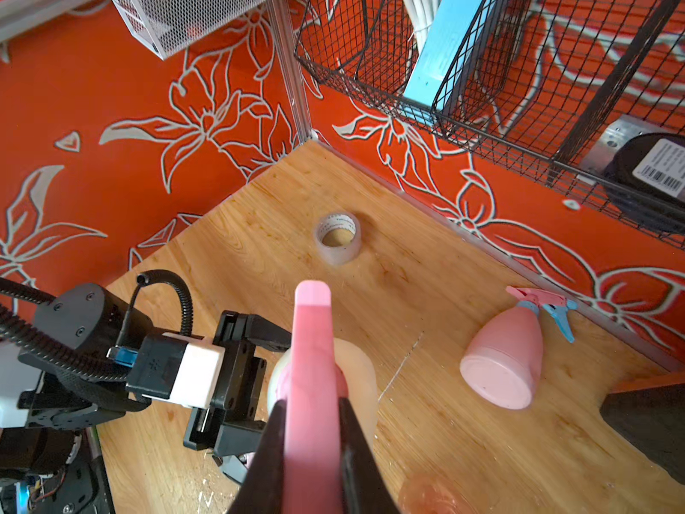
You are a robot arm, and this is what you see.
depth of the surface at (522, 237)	52 cm
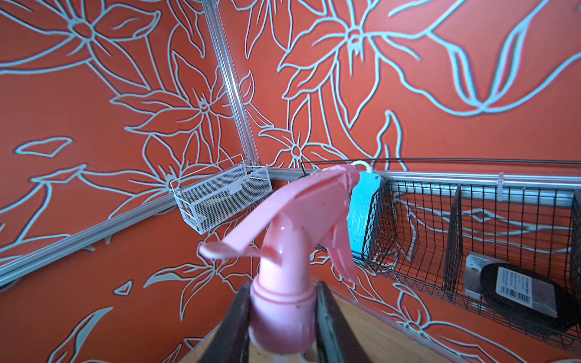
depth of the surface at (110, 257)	52 cm
